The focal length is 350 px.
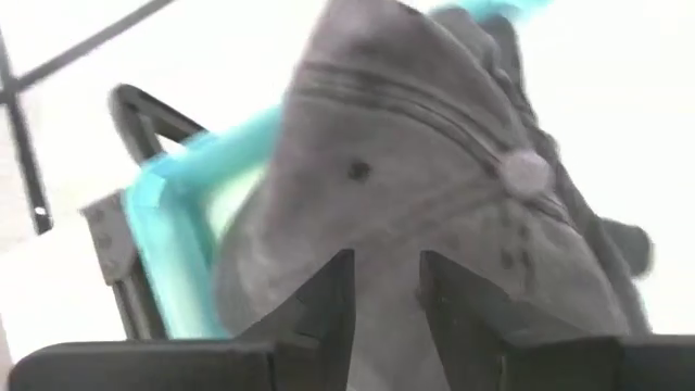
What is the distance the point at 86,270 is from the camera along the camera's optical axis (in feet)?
0.913

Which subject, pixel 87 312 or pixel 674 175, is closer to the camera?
pixel 674 175

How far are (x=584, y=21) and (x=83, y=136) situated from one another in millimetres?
1635

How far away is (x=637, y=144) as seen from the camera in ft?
0.716

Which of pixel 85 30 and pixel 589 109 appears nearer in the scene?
pixel 589 109

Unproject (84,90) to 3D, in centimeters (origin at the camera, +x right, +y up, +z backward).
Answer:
(-104.9, 42.8, -137.1)

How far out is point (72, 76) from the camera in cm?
139.5

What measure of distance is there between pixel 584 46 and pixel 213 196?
0.279 m

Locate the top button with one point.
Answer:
[525, 172]

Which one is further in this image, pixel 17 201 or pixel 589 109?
pixel 17 201

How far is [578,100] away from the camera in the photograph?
228 mm

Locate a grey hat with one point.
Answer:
(413, 141)

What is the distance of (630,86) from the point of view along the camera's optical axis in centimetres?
22.3

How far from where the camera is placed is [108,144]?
1310 mm

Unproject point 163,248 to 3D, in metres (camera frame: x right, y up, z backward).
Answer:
(-0.114, -0.030, -0.214)

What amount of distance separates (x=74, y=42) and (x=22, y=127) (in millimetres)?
402

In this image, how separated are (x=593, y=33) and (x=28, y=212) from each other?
182.3cm

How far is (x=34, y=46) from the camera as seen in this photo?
1.450 metres

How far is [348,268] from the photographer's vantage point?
92 millimetres
